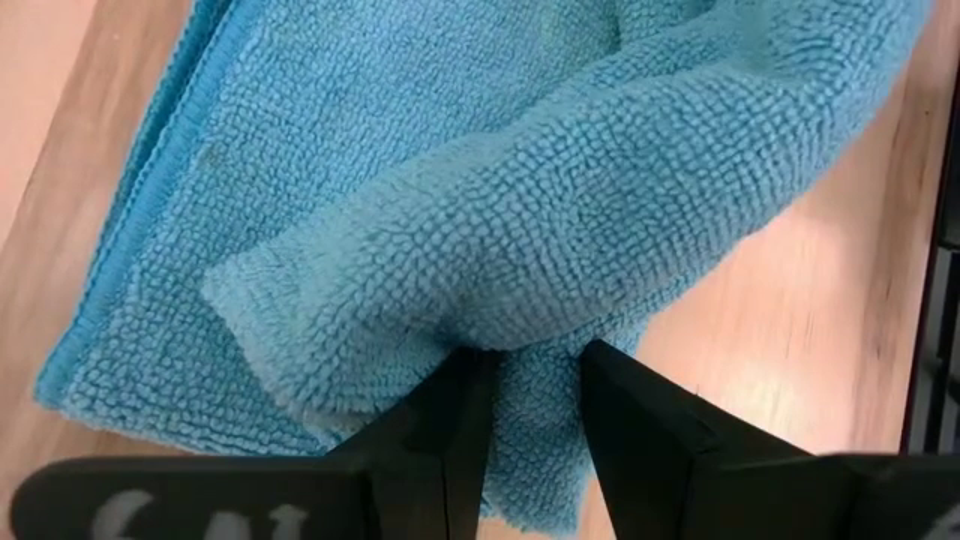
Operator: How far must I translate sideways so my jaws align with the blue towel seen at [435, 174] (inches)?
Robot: Left by 0.7 in
